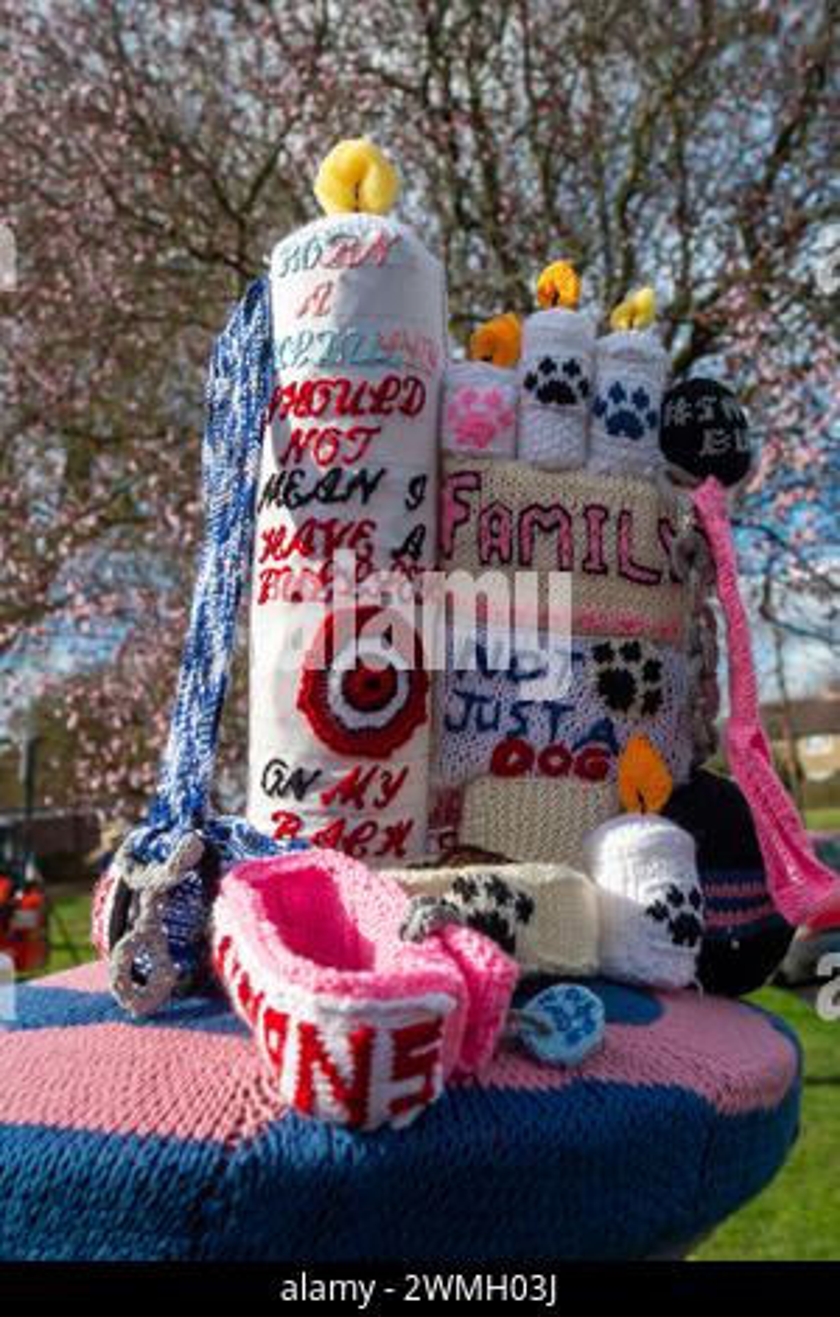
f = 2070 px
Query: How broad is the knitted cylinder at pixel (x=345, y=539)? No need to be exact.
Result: 9cm
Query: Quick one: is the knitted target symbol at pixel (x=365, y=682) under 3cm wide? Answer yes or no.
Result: no
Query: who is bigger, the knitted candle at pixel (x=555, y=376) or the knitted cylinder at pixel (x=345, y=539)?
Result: the knitted cylinder
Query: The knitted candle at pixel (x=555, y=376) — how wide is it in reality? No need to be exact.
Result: 4cm
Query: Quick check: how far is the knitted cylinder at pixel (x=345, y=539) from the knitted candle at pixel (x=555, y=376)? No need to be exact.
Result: 15cm
